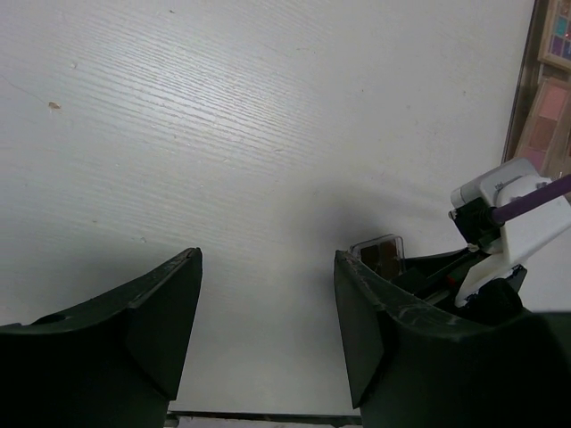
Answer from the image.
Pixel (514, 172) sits 18.3 cm from the camera.
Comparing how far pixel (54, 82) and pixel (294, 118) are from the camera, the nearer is pixel (54, 82).
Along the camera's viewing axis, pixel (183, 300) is 12.3 cm out.
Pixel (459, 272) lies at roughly 21.3 cm from the camera.
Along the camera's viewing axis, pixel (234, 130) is 26.9 cm out.
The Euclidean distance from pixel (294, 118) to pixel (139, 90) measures 11.8 cm.
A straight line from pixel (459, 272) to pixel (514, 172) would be 6.6 cm long.
